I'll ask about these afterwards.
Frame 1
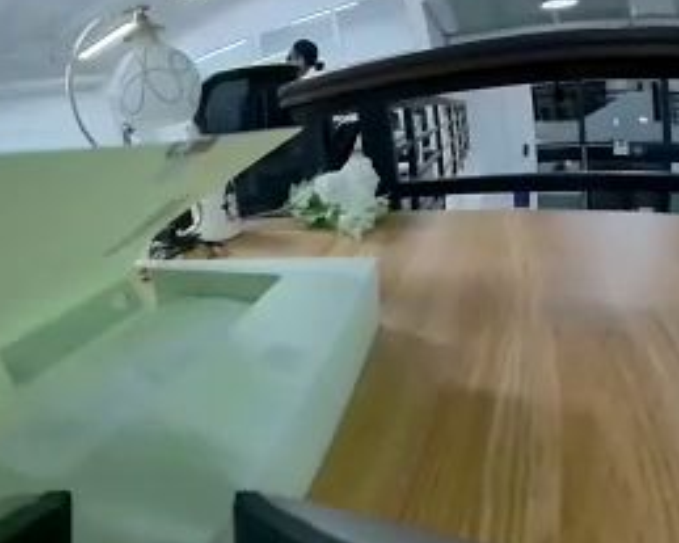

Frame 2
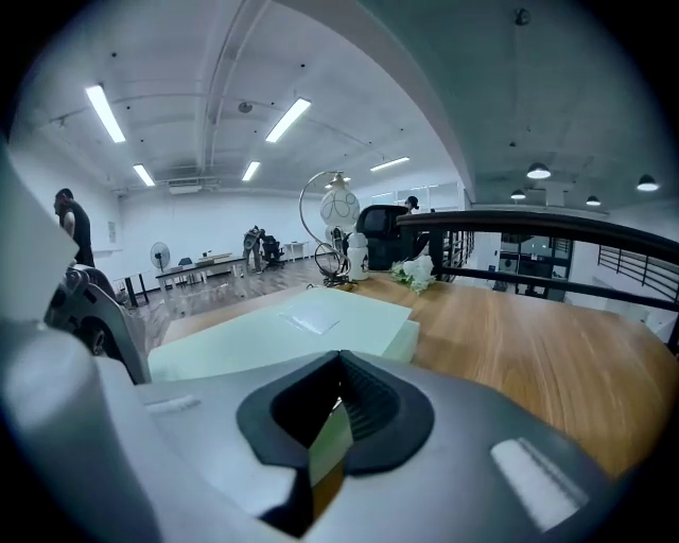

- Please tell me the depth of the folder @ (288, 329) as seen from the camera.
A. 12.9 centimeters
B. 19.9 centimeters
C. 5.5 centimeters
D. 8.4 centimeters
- B
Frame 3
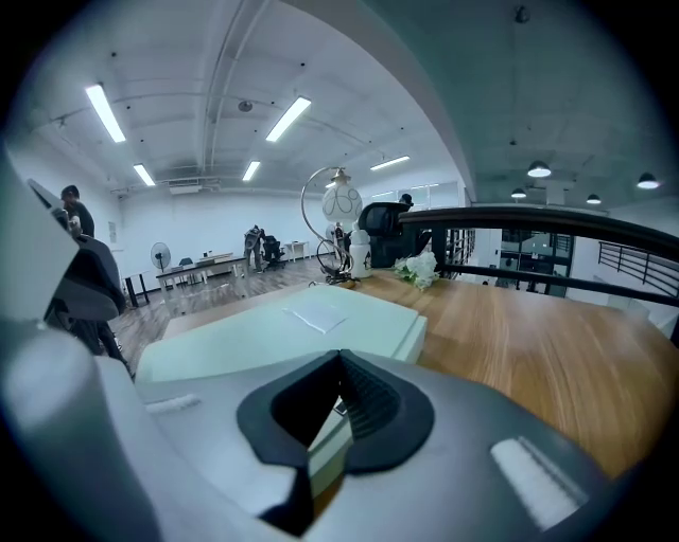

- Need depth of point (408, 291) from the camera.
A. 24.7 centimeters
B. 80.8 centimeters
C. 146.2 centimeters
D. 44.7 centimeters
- D
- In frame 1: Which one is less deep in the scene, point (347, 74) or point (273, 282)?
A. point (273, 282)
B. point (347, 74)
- A
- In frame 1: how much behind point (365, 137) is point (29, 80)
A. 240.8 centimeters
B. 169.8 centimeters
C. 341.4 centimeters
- C
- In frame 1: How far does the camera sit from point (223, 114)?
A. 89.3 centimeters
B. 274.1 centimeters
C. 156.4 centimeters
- A
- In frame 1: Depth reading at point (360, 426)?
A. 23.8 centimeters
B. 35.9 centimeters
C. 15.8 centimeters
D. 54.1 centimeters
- A
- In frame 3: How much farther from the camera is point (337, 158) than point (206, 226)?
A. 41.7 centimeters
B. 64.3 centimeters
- B
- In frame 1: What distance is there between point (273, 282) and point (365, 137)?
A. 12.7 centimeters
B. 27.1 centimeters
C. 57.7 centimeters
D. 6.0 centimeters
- C
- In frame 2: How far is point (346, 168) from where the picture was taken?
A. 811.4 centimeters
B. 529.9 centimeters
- B
